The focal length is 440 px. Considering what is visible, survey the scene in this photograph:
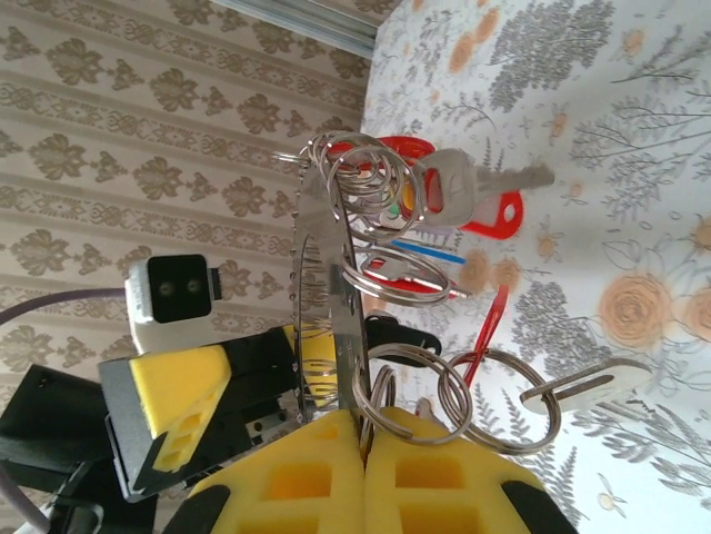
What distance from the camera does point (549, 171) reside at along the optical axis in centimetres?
31.0

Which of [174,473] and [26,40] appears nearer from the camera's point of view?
[174,473]

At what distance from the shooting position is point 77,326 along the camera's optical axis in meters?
0.643

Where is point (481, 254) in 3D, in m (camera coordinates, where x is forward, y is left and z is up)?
(0.367, -0.104, 0.011)

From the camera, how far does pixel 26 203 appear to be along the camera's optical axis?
2.028ft

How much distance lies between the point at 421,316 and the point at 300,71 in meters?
0.527

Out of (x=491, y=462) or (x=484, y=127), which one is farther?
(x=484, y=127)

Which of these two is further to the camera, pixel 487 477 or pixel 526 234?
pixel 526 234

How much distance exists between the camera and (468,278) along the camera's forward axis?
378mm

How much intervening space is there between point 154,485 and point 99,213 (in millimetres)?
581

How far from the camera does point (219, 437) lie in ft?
0.767

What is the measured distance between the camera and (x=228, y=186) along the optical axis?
0.719 metres

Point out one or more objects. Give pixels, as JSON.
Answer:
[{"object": "white-tagged key", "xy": [589, 389]}]

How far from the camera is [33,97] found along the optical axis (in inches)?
24.26

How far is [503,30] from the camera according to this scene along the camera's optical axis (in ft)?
1.263

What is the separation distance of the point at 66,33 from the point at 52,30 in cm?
1.6

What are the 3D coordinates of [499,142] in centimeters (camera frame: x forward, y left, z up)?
(36.8, -12.0, 10.5)

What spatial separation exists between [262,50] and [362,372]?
765 mm
